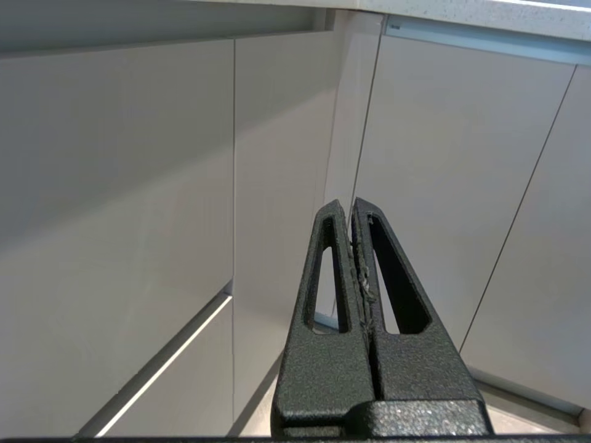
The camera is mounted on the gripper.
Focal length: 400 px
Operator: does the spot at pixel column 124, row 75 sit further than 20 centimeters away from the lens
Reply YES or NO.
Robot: YES.
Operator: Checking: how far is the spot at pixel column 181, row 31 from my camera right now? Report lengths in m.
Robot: Estimated at 0.34 meters.
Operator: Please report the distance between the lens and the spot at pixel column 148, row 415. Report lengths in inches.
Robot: 18 inches or so.
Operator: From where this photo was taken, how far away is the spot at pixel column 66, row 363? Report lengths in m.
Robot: Approximately 0.33 meters.
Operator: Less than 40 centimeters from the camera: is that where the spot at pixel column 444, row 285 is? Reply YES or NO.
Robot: NO.
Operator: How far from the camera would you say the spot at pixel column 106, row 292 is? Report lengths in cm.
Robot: 35 centimeters, roughly.
